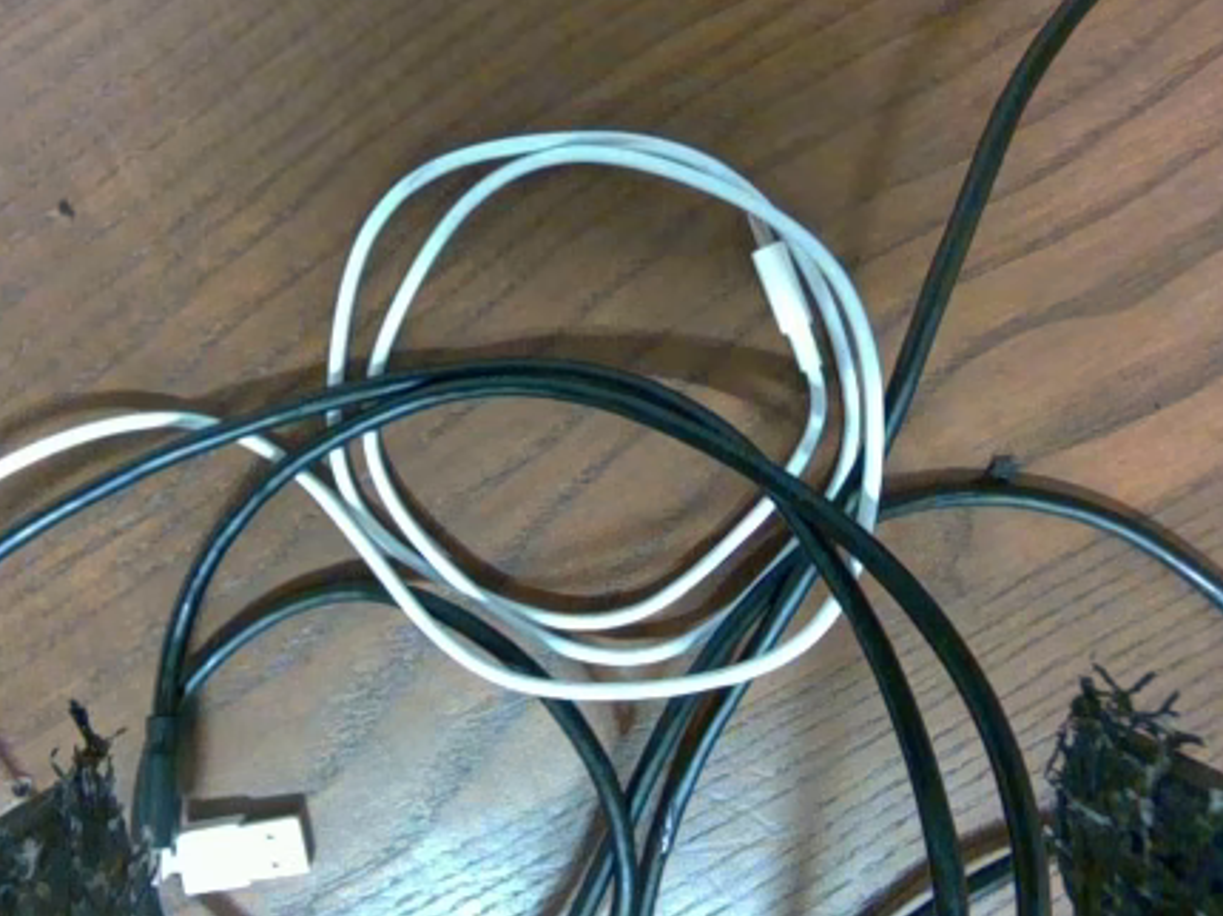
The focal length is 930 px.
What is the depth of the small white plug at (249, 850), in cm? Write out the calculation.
Actual span ≈ 3.0 cm
Endpoints: (161, 863), (304, 843)
Span in the image = √((304 − 161)² + (863 − 843)²) = 144 px
Depth = focal length × actual span ÷ span in the image = 930 × 3.0 ÷ 144 = 19.4 cm
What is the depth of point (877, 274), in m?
0.18
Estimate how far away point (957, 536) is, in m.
0.18
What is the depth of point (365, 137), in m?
0.18
